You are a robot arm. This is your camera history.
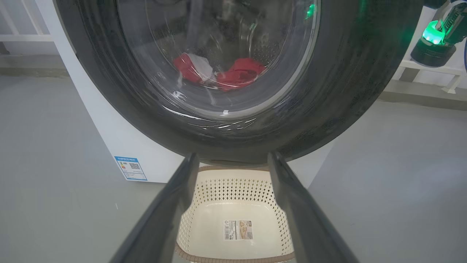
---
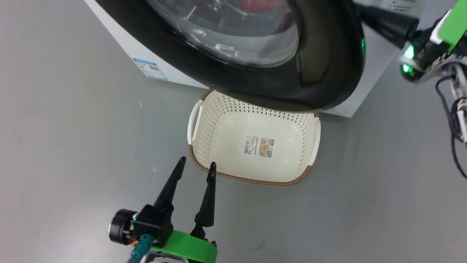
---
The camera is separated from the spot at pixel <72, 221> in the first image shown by fifty centimetres.
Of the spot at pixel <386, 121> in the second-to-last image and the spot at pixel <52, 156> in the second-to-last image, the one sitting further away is the spot at pixel <386, 121> in the second-to-last image.
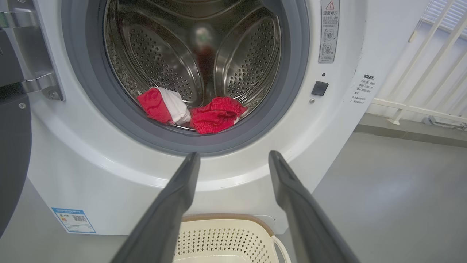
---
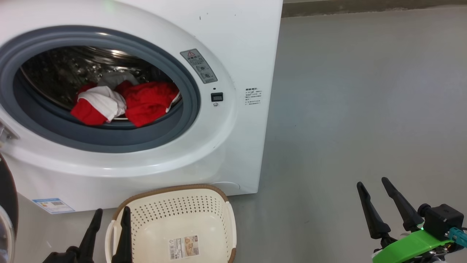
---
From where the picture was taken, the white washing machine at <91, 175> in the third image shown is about thirty-three centimetres away.
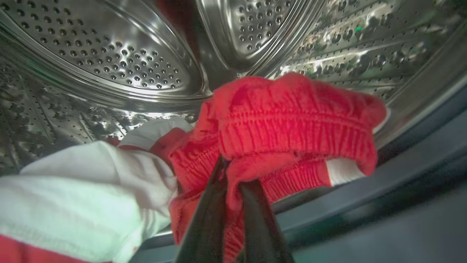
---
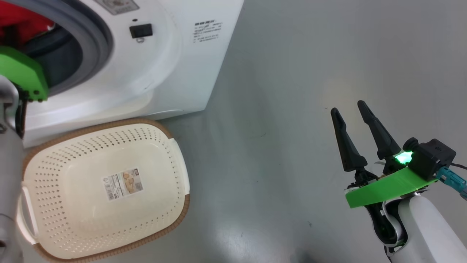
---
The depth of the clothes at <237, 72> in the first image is forty-three centimetres.
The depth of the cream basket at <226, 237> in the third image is forty-eight centimetres.
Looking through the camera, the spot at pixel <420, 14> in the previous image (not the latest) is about seventeen centimetres away.
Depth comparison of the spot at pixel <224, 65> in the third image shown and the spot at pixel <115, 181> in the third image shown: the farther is the spot at pixel <224, 65> in the third image shown.
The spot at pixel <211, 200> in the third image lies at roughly forty-one centimetres from the camera.
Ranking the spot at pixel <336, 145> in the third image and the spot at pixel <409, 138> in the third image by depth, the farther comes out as the spot at pixel <409, 138> in the third image.
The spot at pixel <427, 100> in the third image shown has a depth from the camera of one hundred thirty-four centimetres.
